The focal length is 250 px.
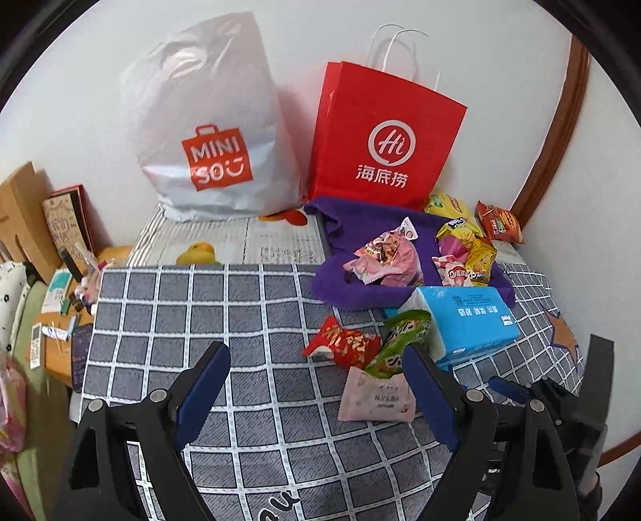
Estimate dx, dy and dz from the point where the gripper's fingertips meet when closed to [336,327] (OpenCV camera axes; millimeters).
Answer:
(21, 15, 120)

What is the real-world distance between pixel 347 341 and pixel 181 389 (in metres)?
0.181

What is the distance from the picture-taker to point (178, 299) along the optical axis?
247mm

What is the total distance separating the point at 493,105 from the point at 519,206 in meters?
0.367

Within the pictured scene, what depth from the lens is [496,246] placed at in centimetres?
52.0

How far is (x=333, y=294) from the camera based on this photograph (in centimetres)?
27.6

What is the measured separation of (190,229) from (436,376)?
1.232 ft

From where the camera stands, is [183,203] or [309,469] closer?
[309,469]

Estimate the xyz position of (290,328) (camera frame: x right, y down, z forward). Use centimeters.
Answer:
(-2.7, 5.2, 25.7)

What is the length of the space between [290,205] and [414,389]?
0.377 meters

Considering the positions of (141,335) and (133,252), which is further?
(133,252)

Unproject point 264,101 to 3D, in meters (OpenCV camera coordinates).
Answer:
(-0.064, -0.220, 0.243)

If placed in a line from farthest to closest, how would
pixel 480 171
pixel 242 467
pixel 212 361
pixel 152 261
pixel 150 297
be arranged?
pixel 480 171 → pixel 152 261 → pixel 150 297 → pixel 242 467 → pixel 212 361

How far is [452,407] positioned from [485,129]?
657mm

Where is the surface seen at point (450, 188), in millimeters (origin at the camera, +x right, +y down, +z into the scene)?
(352, -235, 546)

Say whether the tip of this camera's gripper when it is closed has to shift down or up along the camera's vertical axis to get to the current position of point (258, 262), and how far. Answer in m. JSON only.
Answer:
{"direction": "up", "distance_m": 0.057}

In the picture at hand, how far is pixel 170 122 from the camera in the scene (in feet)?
0.749

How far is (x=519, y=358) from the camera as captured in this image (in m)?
0.278

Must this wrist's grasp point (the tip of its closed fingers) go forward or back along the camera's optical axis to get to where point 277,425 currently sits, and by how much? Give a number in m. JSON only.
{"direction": "forward", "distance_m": 0.056}

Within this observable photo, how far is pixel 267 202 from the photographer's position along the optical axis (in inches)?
14.74

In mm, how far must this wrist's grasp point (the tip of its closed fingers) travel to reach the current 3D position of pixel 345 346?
109

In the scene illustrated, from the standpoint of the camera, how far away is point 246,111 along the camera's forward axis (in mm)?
244

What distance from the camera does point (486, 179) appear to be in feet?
1.733

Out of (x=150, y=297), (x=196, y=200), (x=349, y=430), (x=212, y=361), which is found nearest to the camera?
(x=212, y=361)

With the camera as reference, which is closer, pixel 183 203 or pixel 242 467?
pixel 242 467

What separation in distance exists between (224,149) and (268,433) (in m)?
0.335

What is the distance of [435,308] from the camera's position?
0.241 m
